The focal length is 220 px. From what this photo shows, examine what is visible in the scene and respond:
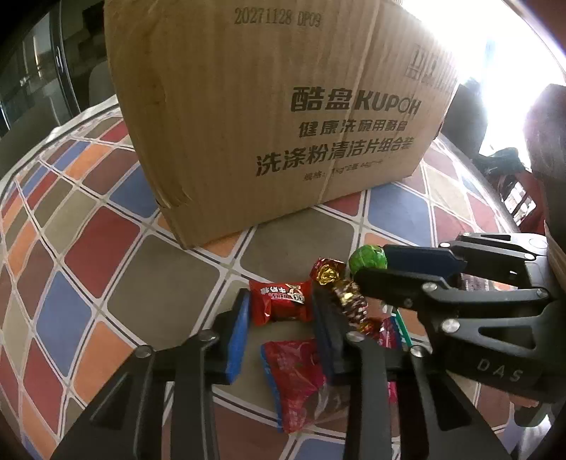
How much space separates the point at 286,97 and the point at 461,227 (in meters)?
0.224

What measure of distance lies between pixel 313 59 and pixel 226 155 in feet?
0.184

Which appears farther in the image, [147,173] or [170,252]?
[170,252]

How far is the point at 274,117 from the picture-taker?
8.2 centimetres

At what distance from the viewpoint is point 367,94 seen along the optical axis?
0.087m

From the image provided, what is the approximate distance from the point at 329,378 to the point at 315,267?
0.072 metres

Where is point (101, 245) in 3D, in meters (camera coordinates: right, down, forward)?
(-0.146, 0.004, 0.133)

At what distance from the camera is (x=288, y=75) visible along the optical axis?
0.067 metres

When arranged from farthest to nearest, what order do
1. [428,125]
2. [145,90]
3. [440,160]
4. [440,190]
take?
[440,160] → [440,190] → [428,125] → [145,90]

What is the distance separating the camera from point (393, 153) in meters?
0.143

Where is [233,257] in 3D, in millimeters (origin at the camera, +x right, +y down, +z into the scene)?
(-31, 11, 139)

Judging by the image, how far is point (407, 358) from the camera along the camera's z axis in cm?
6.2

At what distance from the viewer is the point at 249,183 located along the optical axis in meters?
0.109

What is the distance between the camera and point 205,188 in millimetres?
97

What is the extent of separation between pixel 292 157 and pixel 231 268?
77mm

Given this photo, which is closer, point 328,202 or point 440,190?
point 328,202

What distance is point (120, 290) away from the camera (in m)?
0.118
